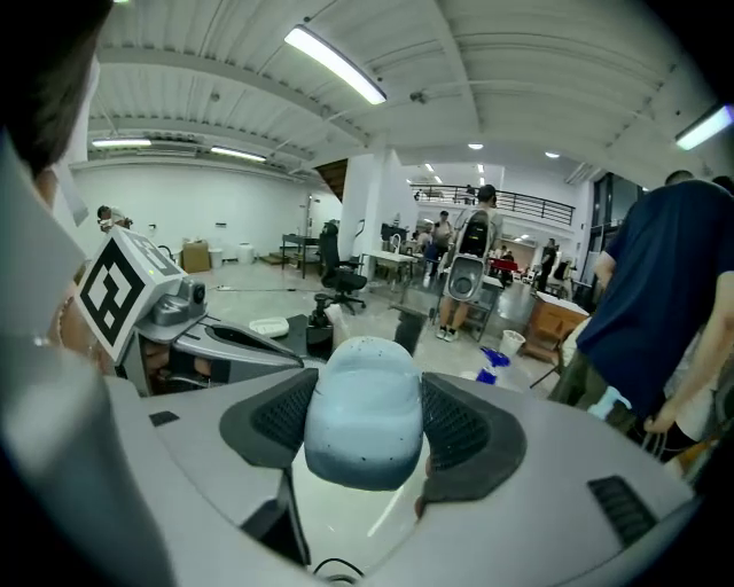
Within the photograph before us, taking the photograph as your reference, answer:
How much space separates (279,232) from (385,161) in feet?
12.811

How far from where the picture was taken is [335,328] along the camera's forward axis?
0.373m

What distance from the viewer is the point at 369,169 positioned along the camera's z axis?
3.239 m

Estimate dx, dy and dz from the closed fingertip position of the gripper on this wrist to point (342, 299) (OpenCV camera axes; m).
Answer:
(-0.364, 0.118, 2.239)

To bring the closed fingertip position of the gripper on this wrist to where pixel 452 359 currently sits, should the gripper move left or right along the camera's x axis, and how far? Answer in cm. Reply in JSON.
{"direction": "right", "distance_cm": 85.9}

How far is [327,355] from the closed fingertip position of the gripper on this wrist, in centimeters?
34.6

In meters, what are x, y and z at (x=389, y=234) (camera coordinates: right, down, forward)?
(0.384, -1.025, 3.270)

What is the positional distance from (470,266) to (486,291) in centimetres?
77.9

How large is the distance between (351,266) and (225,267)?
331.9 cm

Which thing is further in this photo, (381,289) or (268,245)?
(268,245)

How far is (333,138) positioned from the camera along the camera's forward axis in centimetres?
274.3

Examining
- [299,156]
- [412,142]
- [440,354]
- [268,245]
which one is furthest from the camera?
[268,245]

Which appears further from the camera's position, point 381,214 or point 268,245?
point 268,245

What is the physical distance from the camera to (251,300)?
2.190m

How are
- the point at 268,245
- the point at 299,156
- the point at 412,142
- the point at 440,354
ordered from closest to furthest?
the point at 440,354, the point at 412,142, the point at 299,156, the point at 268,245

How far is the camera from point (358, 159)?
312.2cm

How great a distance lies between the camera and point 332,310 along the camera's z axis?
315mm

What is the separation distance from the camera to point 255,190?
13.046ft

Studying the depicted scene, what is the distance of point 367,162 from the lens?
3.170m

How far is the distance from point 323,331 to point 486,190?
197.5 centimetres

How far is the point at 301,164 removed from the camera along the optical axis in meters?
3.841

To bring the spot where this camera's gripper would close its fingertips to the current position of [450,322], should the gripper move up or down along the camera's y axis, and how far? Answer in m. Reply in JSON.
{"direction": "down", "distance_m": 0.380}

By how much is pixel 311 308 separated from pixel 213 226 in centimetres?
390.8

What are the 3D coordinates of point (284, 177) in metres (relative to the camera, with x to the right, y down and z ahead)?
(-2.447, -3.196, 4.253)

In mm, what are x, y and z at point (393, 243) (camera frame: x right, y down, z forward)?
(419, -750, 2909)

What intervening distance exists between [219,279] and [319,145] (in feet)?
11.268
